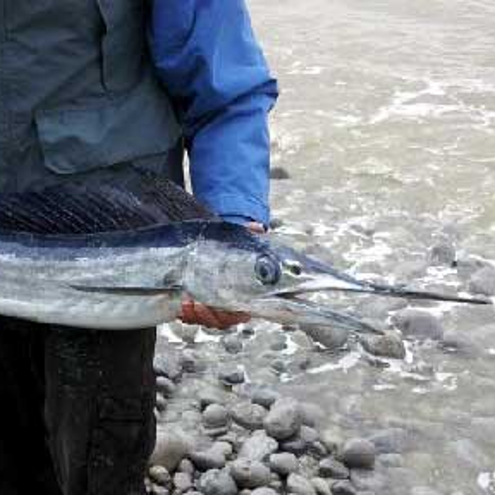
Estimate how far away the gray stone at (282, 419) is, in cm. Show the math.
Edges: (282, 398), (282, 440)
Actual size ≈ 14.8 cm
Size in the image = 440 - 398 = 42 px
Focal length ≈ 1130 px
Depth = focal length * actual size / size in the image = 1130 * 14.8 / 42 = 398.2 cm
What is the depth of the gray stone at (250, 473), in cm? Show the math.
Edges: (229, 472), (273, 476)
Actual size ≈ 14.4 cm
Size in the image = sqrt((273 - 229)^2 + (476 - 472)^2) = 44 px
Depth = focal length * actual size / size in the image = 1130 * 14.4 / 44 = 369.8 cm
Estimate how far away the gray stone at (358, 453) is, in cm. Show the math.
Edges: (334, 453), (377, 453)
Actual size ≈ 15.0 cm
Size in the image = 377 - 334 = 43 px
Depth = focal length * actual size / size in the image = 1130 * 15.0 / 43 = 394.2 cm
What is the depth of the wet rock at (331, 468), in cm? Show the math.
Edges: (317, 465), (349, 471)
Actual size ≈ 11.2 cm
Size in the image = sqrt((349 - 317)^2 + (471 - 465)^2) = 33 px
Depth = focal length * actual size / size in the image = 1130 * 11.2 / 33 = 383.5 cm
